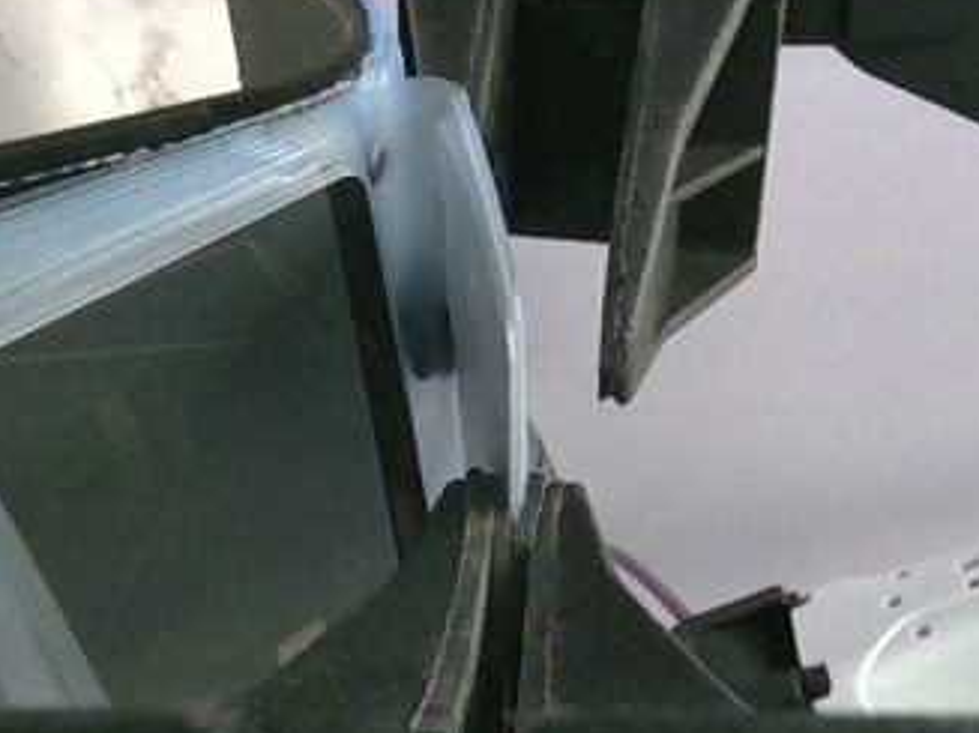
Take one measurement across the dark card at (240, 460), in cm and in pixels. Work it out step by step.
Real span: about 5.4 cm
Opposite edges: (36, 560), (399, 383)
Apparent span = sqrt((399 - 36)^2 + (560 - 383)^2) = 404 px
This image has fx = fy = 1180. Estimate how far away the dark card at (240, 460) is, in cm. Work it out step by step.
Depth = focal length * real span / apparent span = 1180 * 5.4 / 404 = 15.8 cm
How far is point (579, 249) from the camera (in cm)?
66.5
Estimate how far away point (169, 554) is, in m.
0.158
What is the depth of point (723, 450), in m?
0.729
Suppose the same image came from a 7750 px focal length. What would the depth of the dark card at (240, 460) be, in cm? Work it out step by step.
Depth = focal length * real span / apparent span = 7750 * 5.4 / 404 = 103.6 cm
